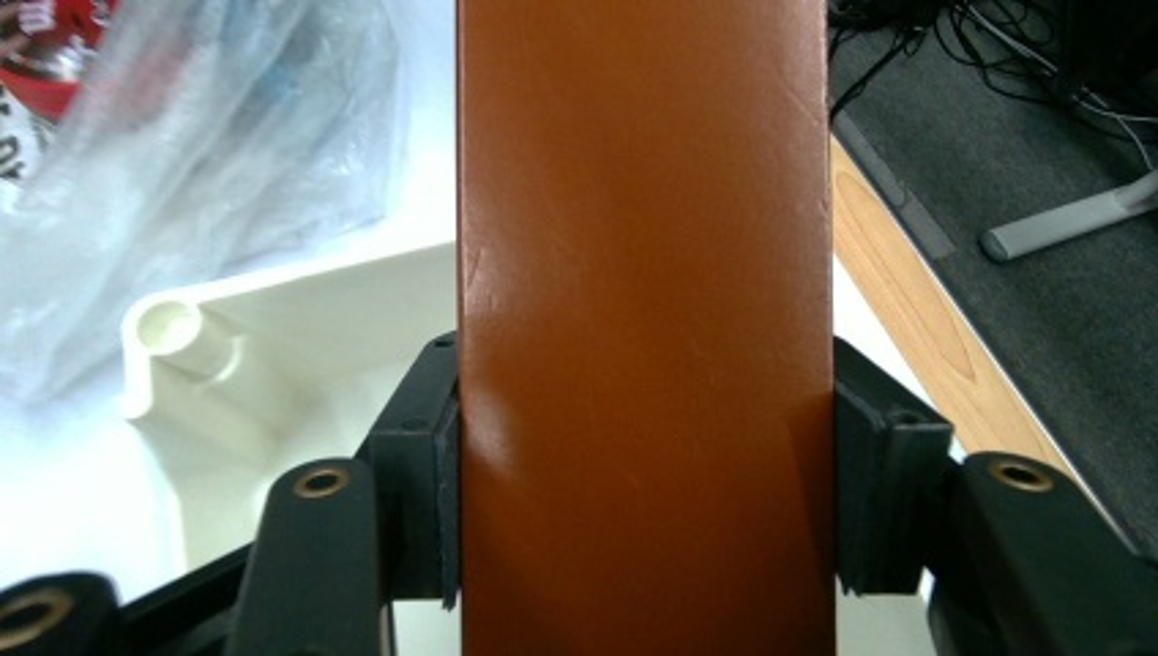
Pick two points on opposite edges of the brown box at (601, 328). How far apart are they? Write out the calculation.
Real size: about 4.7 cm
Endpoints: (460, 328), (828, 328)
Size in the image = 828 - 460 = 368 px
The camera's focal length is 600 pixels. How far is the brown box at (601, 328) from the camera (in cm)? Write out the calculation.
Distance = focal length * real size / size in the image = 600 * 4.7 / 368 = 7.7 cm
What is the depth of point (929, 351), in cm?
31.5
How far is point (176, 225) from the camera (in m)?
0.23
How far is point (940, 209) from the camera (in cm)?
122.7
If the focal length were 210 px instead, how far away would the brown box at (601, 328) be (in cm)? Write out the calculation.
Distance = focal length * real size / size in the image = 210 * 4.7 / 368 = 2.7 cm
